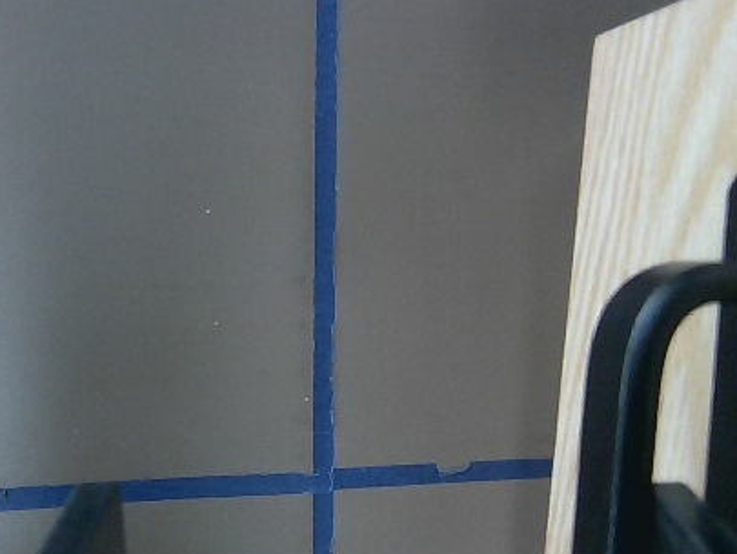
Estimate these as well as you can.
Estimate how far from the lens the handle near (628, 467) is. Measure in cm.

roughly 13.7 cm

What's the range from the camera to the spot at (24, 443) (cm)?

roughly 35.4 cm

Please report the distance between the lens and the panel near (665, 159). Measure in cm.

roughly 21.4 cm

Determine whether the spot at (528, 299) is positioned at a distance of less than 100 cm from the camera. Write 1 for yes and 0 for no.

1

